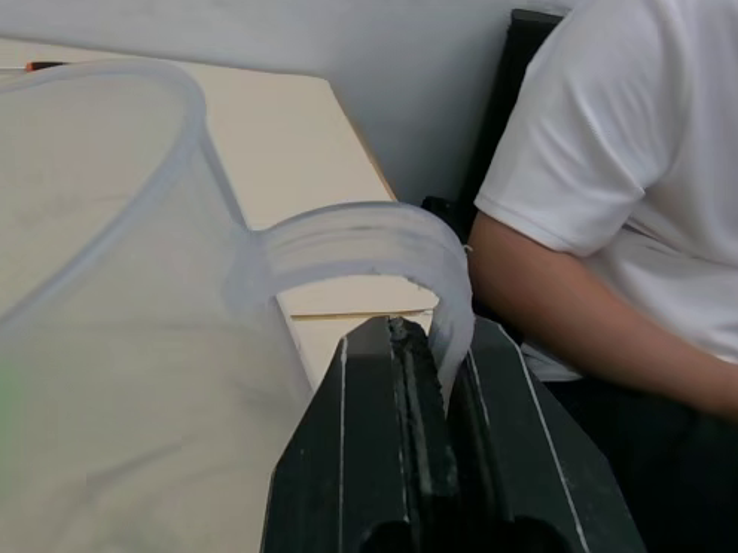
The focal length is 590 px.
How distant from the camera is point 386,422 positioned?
63 mm

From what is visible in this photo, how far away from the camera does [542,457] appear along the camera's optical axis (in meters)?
0.061

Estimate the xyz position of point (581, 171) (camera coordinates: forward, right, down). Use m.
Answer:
(0.534, 0.194, -0.096)

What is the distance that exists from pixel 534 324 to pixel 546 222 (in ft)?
0.319

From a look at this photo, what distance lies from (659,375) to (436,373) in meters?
0.530

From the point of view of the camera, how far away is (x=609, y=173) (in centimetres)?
53.2

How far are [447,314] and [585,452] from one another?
2.6cm

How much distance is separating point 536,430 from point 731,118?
0.576 meters

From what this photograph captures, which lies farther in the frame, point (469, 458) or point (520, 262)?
point (520, 262)

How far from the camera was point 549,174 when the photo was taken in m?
0.536

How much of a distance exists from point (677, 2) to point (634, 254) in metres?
0.238

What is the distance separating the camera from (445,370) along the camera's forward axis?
7.4 centimetres

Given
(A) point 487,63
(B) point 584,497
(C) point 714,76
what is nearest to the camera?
(B) point 584,497

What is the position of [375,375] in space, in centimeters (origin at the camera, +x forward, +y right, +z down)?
(7.0, 0.1, 1.2)

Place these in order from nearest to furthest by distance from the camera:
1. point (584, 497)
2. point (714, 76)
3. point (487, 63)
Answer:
point (584, 497), point (714, 76), point (487, 63)

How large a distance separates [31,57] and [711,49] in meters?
0.631

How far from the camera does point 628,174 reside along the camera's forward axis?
531 mm

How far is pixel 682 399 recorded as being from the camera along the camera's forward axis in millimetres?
531

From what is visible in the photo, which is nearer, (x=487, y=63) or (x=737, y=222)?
(x=737, y=222)

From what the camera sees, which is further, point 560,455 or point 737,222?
point 737,222

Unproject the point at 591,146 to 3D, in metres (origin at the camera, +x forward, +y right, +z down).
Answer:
(0.525, 0.200, -0.117)

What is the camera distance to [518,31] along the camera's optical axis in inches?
31.46

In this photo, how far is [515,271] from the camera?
0.550 m
